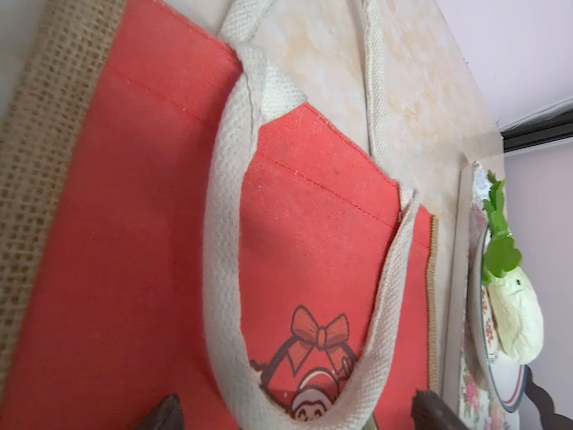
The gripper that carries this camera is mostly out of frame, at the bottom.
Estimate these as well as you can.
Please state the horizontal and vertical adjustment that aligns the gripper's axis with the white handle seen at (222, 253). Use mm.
23 mm to the left, 34 mm up
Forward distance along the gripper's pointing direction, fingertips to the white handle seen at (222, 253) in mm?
29 mm
